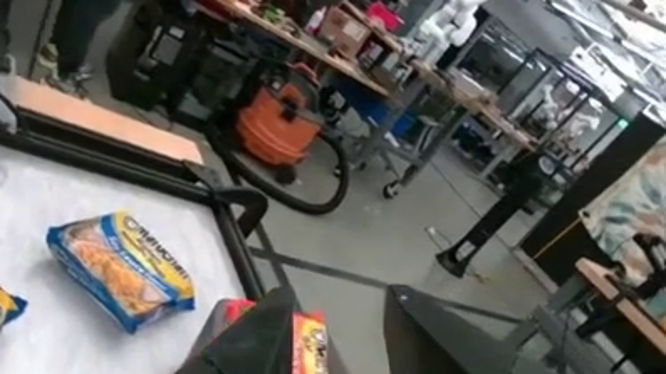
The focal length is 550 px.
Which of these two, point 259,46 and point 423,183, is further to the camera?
point 423,183

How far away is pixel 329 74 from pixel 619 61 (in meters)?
3.007

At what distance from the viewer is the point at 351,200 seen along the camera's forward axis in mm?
3821

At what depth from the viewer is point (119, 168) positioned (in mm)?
669

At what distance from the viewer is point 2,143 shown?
57.8cm

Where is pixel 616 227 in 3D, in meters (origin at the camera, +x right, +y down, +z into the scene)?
(2.193, 0.321, 4.397)

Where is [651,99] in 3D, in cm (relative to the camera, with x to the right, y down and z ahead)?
(275.0, -74.8, 497.9)

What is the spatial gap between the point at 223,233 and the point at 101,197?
0.561 ft

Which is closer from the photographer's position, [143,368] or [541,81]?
[143,368]

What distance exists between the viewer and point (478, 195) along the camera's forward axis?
5.575 meters

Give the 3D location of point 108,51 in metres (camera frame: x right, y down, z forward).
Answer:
(-1.274, -0.767, 2.992)

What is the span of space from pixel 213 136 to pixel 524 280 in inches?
121.02

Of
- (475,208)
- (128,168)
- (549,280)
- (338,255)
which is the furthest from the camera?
(475,208)

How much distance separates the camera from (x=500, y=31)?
17.532ft

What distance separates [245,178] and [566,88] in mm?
3510

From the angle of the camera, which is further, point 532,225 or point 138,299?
point 532,225

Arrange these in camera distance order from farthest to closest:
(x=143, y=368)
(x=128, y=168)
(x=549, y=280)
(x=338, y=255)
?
1. (x=549, y=280)
2. (x=338, y=255)
3. (x=128, y=168)
4. (x=143, y=368)

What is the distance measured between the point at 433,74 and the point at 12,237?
11.111 ft

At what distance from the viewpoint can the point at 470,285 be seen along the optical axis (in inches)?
154.64

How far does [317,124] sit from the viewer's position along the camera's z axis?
129.89 inches

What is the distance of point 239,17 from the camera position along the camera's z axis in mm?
2992

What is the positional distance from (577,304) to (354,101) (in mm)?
1978

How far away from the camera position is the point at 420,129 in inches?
162.11
